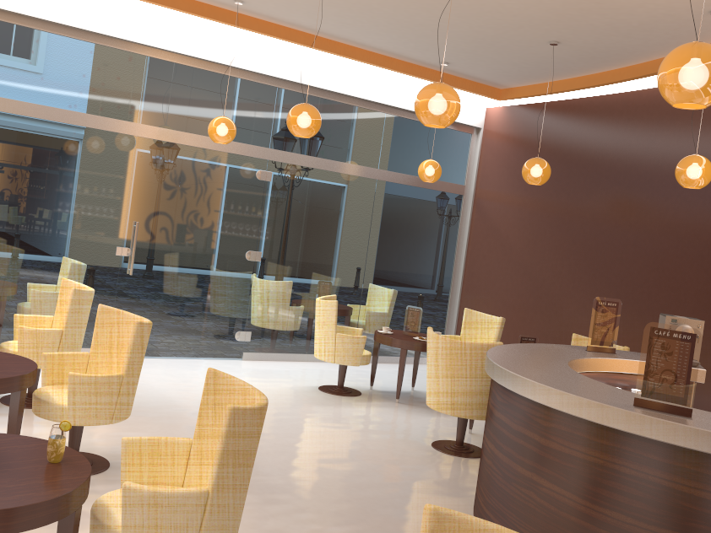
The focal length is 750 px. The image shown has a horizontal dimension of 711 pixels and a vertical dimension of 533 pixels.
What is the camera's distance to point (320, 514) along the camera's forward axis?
467 centimetres

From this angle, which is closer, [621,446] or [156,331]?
[621,446]

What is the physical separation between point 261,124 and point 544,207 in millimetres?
3787

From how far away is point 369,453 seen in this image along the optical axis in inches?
240

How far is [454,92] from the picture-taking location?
473 cm

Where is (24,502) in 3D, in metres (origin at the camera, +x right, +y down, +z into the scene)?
(-1.14, 0.81, 2.60)

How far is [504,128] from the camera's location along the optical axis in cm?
1049

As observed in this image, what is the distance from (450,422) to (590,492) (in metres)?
3.86

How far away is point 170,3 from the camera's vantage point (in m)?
7.79

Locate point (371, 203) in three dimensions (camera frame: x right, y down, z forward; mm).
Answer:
(221, -848, 10064)

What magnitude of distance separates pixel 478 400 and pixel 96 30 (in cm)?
546

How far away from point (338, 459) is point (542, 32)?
465 centimetres

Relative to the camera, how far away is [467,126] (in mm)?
10793

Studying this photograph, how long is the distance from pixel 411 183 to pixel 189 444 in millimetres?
7268

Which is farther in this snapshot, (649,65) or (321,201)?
(321,201)

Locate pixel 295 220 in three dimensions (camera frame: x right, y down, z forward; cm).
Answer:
(-77, -58, 947)

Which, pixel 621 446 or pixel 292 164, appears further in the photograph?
pixel 292 164

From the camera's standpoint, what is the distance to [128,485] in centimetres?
289

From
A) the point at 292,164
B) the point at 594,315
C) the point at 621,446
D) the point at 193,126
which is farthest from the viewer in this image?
the point at 292,164

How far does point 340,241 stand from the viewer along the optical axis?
9.87 meters

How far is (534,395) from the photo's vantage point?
3953 millimetres

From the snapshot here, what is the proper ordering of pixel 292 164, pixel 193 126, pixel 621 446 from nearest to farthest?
pixel 621 446 < pixel 193 126 < pixel 292 164

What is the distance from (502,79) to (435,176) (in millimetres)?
1733
